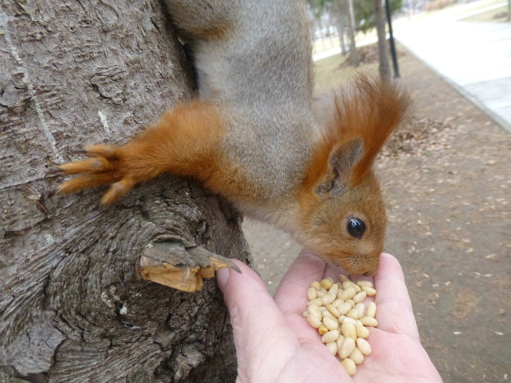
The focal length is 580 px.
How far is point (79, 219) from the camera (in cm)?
24.6
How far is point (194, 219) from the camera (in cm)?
27.6
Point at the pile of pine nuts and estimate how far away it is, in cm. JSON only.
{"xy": [342, 318], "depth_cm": 32.9}
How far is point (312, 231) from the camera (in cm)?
35.0
